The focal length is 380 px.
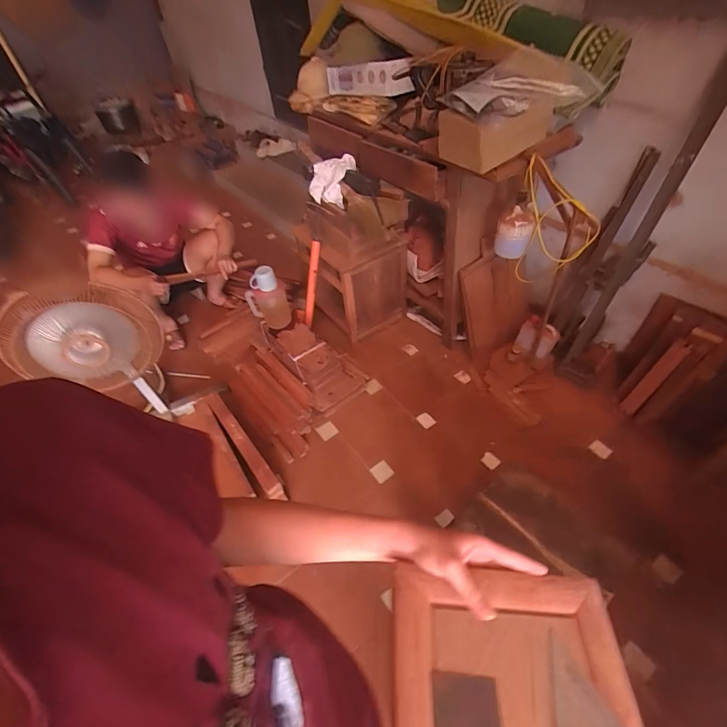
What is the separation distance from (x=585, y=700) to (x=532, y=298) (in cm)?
198.2

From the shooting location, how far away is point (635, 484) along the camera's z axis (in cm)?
141.3

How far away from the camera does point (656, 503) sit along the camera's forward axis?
4.525 feet

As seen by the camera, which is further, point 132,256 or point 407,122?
point 132,256

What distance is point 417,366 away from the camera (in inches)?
74.57

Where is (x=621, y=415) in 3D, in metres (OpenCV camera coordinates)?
(1.055, 0.212, 1.562)

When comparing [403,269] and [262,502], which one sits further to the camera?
[403,269]

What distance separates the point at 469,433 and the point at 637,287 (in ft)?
3.102

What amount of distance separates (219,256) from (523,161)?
1427mm

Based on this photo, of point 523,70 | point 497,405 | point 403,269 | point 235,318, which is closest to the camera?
point 523,70

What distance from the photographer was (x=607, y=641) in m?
0.403

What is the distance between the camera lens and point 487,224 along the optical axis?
1.531 m

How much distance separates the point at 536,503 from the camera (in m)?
0.825

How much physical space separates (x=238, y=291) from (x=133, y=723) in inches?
90.81

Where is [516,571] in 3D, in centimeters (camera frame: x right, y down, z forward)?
(17.7, 24.0, 44.1)

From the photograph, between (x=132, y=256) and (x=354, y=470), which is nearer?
(x=354, y=470)

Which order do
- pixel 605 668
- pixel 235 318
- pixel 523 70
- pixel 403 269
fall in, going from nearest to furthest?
1. pixel 605 668
2. pixel 523 70
3. pixel 403 269
4. pixel 235 318

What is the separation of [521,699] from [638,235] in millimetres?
1713

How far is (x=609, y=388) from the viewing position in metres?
1.614

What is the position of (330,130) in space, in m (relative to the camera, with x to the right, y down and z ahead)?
(-0.160, -1.146, 1.875)

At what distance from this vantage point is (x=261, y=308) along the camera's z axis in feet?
5.706

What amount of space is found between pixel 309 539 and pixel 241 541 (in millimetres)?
76

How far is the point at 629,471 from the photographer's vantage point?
4.724 ft
